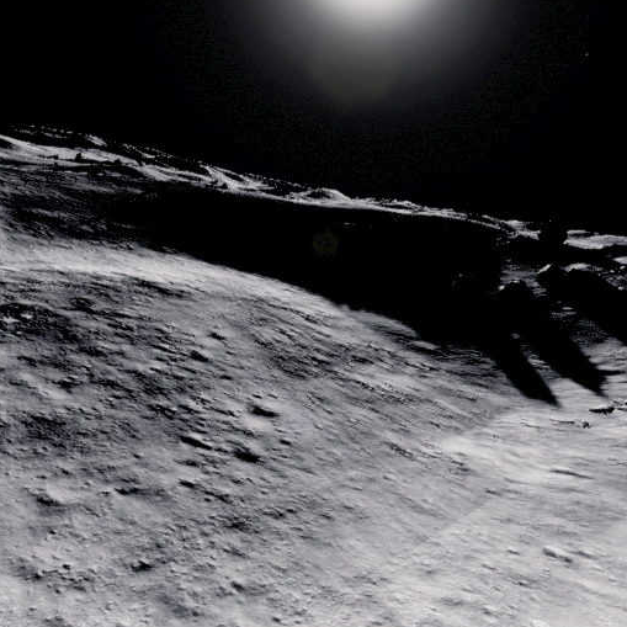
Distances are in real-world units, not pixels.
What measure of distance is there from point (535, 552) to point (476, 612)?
352cm

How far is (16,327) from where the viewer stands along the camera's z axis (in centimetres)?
2054

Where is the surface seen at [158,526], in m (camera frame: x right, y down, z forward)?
(-4.45, 6.12, 11.15)

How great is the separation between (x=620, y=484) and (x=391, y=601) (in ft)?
37.8

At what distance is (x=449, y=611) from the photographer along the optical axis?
978cm

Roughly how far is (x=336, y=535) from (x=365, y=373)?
12.6m

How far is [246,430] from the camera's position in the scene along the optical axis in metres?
16.4

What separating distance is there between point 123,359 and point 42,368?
336cm

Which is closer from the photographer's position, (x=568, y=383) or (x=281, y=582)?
(x=281, y=582)

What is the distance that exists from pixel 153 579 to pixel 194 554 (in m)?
1.15

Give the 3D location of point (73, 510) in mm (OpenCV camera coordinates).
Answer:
(-6846, 5635, 11094)

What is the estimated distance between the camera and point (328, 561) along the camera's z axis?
11.1 meters

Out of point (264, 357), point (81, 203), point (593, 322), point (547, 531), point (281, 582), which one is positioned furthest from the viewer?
point (81, 203)

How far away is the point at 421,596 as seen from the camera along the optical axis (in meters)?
10.2

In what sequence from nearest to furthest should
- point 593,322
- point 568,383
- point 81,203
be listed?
point 568,383 → point 593,322 → point 81,203

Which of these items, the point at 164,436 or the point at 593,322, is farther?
the point at 593,322

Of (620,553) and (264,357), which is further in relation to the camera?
(264,357)

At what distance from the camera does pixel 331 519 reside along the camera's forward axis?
12654mm

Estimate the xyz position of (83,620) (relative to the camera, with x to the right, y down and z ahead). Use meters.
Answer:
(-4.99, 6.66, 8.39)

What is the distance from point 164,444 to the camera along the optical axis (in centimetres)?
1457

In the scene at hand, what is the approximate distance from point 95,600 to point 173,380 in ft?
34.8

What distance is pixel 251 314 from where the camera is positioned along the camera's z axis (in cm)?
2884

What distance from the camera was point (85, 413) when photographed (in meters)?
15.4
